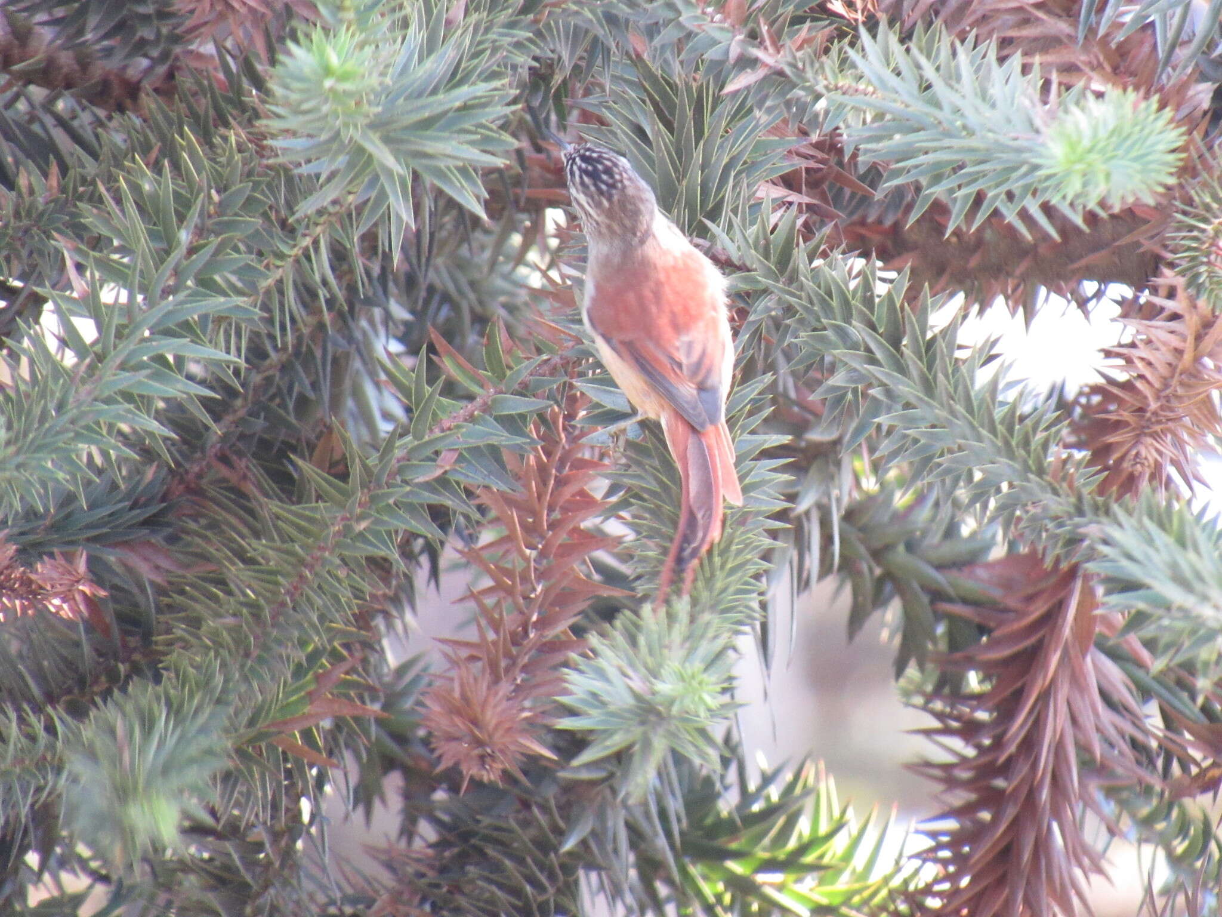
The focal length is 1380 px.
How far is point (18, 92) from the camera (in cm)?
44.5
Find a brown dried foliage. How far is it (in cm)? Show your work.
Location: (523, 604)
Opposite edges: (472, 777), (582, 395)
Span in pixels = √((582 - 472)² + (777 - 395)²) = 398 px
Actual span ≈ 11.7 cm
Depth = focal length · actual span / span in pixels = 1380 · 11.7 / 398 = 40.6 cm
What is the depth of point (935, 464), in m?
0.401
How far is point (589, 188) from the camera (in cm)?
47.0
